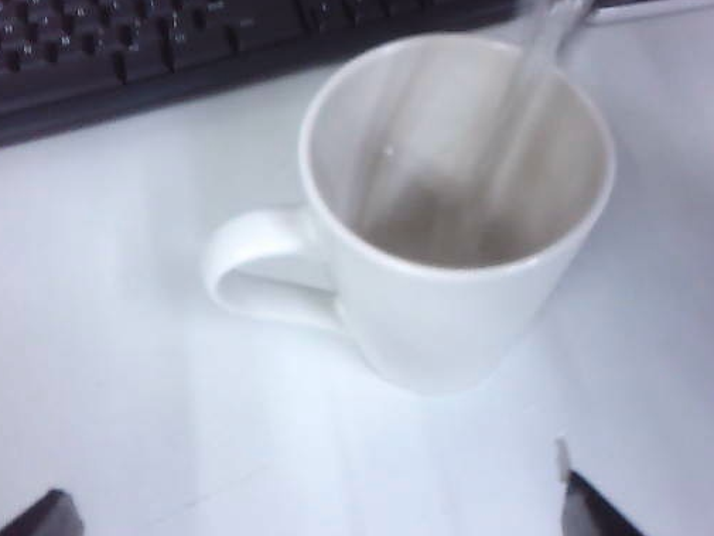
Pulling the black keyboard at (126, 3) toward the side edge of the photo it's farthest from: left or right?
Right.
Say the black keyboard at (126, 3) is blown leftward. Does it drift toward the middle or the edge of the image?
The edge.
